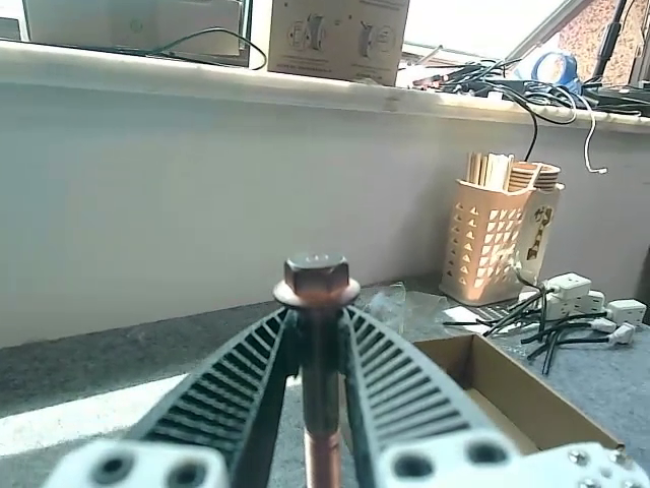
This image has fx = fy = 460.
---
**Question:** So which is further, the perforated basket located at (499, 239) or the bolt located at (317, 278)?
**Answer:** perforated basket

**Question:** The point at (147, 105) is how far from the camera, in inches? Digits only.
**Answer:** 17.7

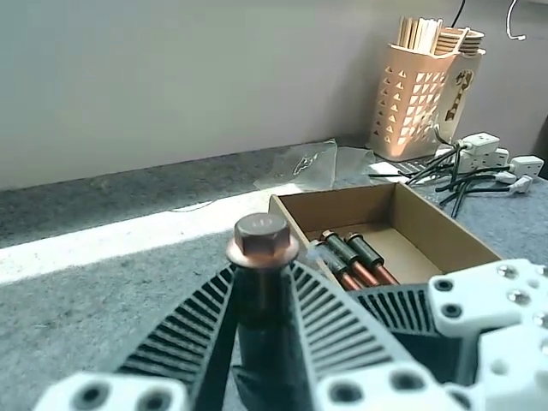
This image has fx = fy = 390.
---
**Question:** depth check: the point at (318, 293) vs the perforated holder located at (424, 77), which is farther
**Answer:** perforated holder located at (424, 77)

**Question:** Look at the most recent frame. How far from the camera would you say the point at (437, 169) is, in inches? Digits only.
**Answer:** 23.3

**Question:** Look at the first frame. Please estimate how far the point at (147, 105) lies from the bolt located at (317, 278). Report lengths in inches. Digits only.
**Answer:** 16.1

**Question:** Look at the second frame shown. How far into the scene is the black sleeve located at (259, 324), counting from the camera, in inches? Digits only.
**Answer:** 4.6

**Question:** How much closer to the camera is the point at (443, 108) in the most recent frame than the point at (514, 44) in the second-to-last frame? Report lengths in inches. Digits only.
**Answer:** 30.1

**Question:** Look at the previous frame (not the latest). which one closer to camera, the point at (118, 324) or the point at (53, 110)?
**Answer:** point at (53, 110)

